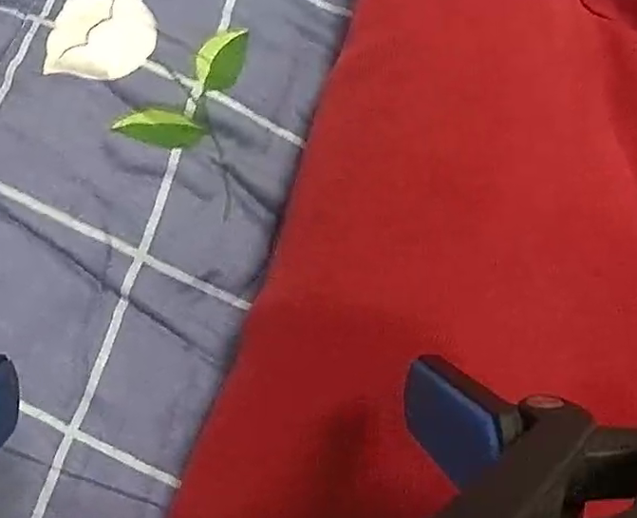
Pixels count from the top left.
I'm trying to figure out if the surface at x=310, y=460 or the surface at x=67, y=28 is closer to the camera. Which? Answer in a sentence. Between the surface at x=310, y=460 and the surface at x=67, y=28, the one more in the foreground is the surface at x=310, y=460.
Give me the depth of the surface at x=245, y=436. Answer in a sentence. The camera sees the surface at x=245, y=436 at a depth of 209mm.
Work out how far the surface at x=448, y=93 is from the camera's viewpoint. Answer in a sentence. The image puts the surface at x=448, y=93 at a depth of 239mm.
Determine whether the surface at x=61, y=514 is positioned at a distance of less than 100mm from the camera. no
If I'm looking through this camera, how far away is the surface at x=181, y=83? Answer in a sentence. Measured from the camera, the surface at x=181, y=83 is 250mm away.
Straight-line distance, the surface at x=245, y=436 to the surface at x=310, y=460? Answer in a sentence. The straight-line distance between the surface at x=245, y=436 and the surface at x=310, y=460 is 21mm.
